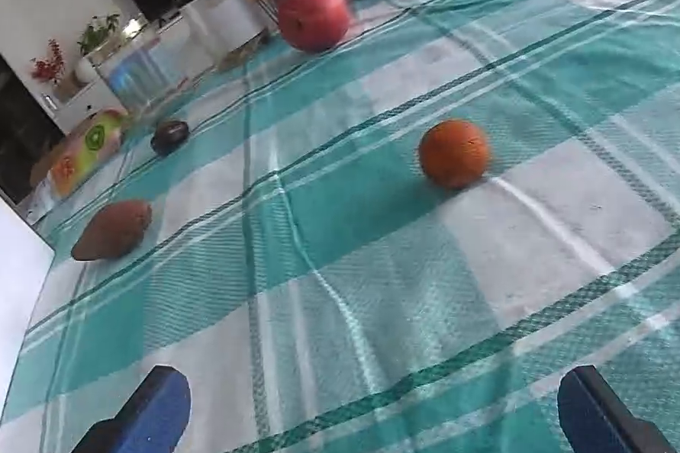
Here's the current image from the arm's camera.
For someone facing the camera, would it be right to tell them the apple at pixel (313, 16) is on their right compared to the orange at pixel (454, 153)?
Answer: Yes.
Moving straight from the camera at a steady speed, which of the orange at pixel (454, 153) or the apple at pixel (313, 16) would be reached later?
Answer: The apple.
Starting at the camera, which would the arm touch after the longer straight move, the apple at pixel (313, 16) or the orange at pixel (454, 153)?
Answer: The apple.
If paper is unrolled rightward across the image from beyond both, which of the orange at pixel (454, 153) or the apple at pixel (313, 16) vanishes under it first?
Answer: The apple.
